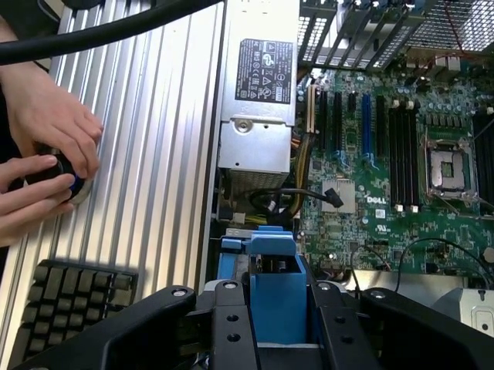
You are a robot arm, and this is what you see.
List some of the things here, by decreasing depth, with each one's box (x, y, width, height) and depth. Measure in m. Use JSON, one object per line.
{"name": "green motherboard", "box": [299, 71, 195, 203], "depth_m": 0.424}
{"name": "black keyboard", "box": [8, 260, 129, 108], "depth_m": 0.366}
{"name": "silver power supply", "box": [218, 0, 81, 196], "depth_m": 0.276}

